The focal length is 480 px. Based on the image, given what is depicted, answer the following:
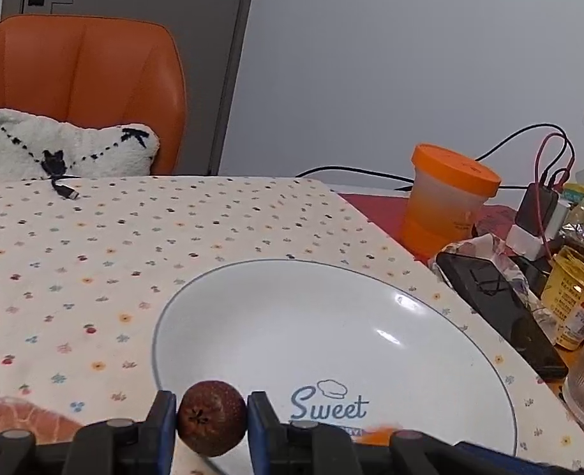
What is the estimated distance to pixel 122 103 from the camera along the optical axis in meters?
0.83

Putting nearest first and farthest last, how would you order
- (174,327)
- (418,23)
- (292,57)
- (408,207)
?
(174,327), (408,207), (418,23), (292,57)

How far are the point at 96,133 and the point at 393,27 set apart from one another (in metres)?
0.78

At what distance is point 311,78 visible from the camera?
1410 mm

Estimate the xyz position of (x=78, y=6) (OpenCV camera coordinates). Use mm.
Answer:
(-674, -800, 1345)

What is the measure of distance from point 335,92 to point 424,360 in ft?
3.75

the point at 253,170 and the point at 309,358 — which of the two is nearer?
the point at 309,358

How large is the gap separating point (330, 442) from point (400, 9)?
1.21m

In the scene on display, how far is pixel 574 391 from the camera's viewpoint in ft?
1.09

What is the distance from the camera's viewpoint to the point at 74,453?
3.03 inches

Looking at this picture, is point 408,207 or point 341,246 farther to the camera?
point 408,207

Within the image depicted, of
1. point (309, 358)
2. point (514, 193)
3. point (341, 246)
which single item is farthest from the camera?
point (514, 193)

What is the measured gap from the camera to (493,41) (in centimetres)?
89.1

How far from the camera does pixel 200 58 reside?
1681mm

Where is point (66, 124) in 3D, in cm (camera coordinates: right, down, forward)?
(-38.8, -21.0, 75.5)

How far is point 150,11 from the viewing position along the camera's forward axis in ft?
4.89

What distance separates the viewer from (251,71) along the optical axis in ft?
5.52

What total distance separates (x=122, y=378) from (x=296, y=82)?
53.60 inches

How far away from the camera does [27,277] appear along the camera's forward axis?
294 mm

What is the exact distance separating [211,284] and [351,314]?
0.10 metres

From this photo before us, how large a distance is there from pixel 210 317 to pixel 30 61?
0.77 meters

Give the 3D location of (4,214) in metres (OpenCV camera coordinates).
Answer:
(-0.250, -0.026, 0.362)

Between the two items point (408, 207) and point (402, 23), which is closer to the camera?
point (408, 207)
